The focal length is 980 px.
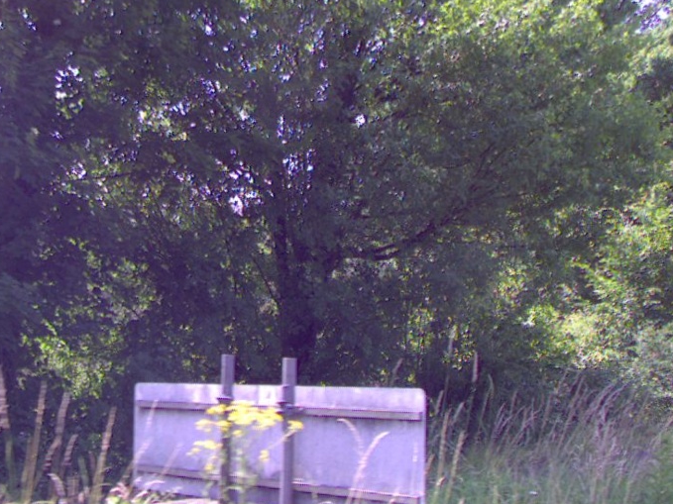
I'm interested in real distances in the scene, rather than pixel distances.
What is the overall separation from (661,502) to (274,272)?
1136cm

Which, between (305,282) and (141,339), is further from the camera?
(305,282)

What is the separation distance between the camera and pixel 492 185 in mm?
15371

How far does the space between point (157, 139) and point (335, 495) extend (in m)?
5.16

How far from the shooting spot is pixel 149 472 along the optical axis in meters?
5.58

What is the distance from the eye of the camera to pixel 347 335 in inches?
615

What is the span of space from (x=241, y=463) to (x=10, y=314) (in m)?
5.90

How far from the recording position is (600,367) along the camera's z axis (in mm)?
21220

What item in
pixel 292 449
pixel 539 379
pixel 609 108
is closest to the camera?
pixel 292 449

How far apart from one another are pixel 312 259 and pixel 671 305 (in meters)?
11.9

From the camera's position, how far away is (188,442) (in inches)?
214

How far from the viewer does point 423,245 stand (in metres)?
17.3

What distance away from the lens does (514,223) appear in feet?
53.0

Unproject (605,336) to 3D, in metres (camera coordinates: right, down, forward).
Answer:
(6.12, 1.95, 24.58)

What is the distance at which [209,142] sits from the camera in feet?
43.3

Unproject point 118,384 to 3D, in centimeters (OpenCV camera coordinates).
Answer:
(-276, 162, 1220)

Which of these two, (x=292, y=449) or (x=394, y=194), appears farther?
(x=394, y=194)

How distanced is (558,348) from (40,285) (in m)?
15.5

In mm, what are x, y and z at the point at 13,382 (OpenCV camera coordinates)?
(-4383, 1696, 12814)

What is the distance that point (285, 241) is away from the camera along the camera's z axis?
19261 mm

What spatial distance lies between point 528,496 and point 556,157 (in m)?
9.35

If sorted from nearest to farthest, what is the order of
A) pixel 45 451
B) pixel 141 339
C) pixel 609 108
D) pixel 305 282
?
pixel 45 451
pixel 141 339
pixel 609 108
pixel 305 282
